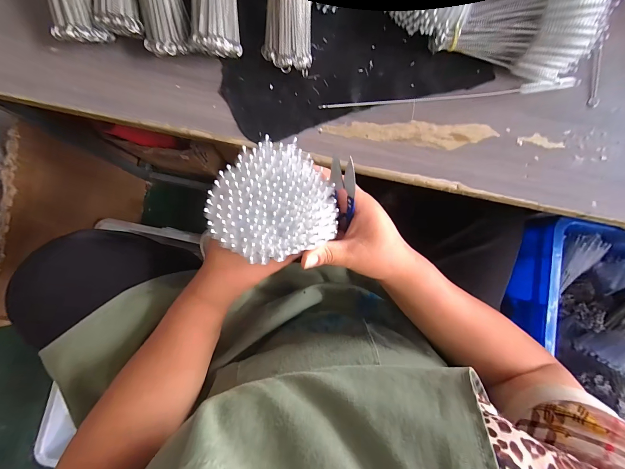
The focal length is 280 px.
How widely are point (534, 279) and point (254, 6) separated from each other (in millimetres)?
564

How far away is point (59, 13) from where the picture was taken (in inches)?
10.33

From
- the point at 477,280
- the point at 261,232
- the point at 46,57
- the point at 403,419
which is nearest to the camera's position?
the point at 403,419

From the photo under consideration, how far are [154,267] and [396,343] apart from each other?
0.300m

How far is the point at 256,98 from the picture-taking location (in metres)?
0.308

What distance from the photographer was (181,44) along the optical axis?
11.01 inches

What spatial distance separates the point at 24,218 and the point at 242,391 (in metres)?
0.644

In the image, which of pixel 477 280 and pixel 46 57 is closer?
pixel 46 57

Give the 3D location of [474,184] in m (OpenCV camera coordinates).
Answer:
(0.180, -0.055, 0.311)

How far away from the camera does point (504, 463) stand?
140 mm

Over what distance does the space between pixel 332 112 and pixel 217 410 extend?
0.966 feet

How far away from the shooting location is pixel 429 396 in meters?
0.177

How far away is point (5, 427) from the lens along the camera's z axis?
0.937 m

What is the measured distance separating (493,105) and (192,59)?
34.1 cm

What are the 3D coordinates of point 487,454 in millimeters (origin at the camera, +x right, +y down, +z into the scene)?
(89, 112, 142)

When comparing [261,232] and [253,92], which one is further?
[253,92]

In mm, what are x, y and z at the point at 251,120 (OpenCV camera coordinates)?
(-67, -125, 306)

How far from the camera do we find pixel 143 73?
0.309 m

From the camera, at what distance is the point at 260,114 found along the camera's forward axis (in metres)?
0.307

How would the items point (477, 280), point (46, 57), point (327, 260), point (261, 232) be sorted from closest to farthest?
point (261, 232) < point (327, 260) < point (46, 57) < point (477, 280)

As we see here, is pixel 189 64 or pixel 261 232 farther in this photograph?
pixel 189 64

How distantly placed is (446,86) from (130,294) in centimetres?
42.0

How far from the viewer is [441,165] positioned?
1.016 feet
